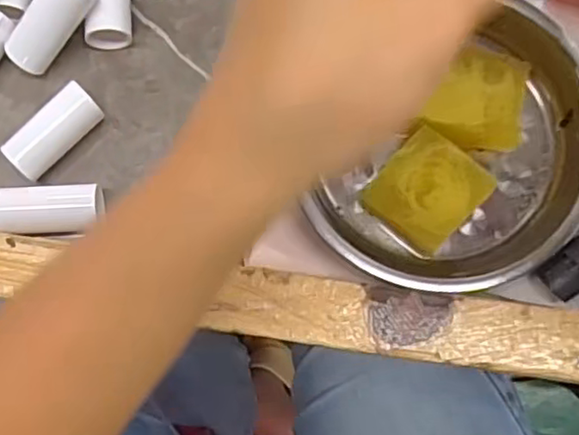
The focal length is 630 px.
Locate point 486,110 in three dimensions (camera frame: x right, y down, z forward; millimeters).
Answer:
(82, -45, 291)

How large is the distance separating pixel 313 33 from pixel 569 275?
0.175 meters

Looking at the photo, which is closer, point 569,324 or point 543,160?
point 569,324

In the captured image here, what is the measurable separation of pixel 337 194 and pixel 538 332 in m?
0.101

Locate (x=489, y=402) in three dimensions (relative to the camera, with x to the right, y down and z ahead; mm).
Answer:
(120, 115, 400)

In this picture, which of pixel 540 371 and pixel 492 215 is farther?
pixel 492 215

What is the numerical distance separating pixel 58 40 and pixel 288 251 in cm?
14.0

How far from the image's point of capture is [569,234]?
283 mm

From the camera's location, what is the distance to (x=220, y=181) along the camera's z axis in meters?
0.167

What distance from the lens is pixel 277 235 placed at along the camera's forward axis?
0.282 metres

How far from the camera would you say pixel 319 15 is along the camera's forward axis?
160mm

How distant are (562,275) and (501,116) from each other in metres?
0.072

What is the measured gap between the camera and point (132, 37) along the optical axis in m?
0.296

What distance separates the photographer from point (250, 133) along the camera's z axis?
0.537 feet

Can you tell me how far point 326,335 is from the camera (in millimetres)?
264

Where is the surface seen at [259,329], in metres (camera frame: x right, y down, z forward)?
(-0.014, 0.047, 0.263)

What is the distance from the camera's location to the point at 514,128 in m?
0.291

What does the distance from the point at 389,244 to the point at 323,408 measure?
0.552ft

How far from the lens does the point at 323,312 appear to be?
0.266 meters

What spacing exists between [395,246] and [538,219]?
60 millimetres
